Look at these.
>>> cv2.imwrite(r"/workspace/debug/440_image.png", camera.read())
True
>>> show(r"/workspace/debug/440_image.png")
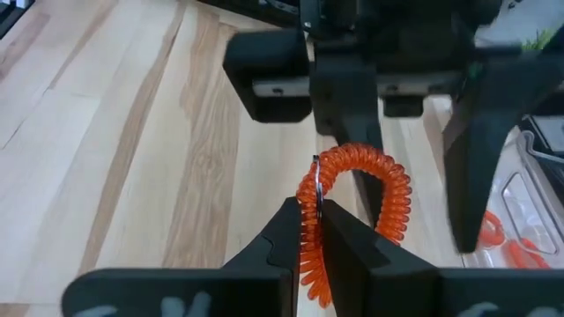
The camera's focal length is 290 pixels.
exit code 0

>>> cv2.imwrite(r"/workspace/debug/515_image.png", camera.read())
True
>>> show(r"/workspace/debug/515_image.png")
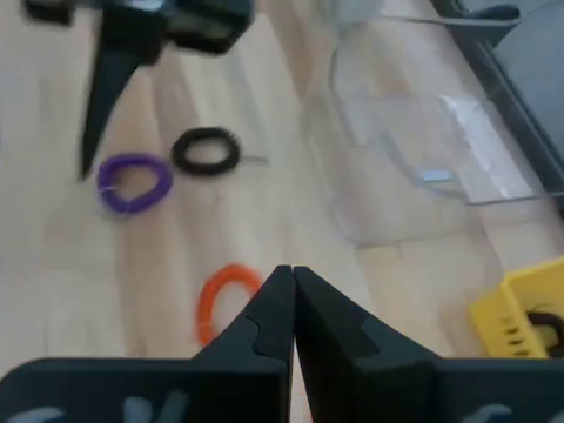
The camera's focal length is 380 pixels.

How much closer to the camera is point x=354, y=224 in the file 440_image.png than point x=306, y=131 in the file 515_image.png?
260 millimeters
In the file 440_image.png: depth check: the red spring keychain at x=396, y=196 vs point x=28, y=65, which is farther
point x=28, y=65
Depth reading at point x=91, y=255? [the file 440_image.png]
approx. 202 millimeters
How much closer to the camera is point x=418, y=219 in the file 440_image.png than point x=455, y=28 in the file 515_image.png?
144 millimeters
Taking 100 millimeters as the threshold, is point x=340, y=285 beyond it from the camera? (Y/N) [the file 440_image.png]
N
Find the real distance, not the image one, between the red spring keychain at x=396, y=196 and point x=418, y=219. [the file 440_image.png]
approx. 244 millimeters
